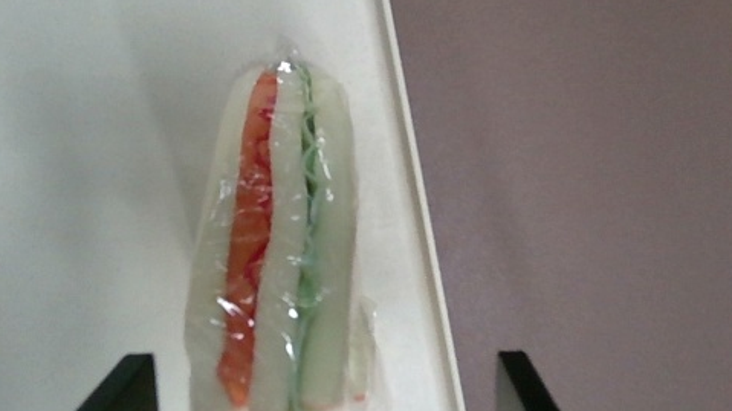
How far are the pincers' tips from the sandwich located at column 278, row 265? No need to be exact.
4 centimetres
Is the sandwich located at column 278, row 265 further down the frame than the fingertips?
no
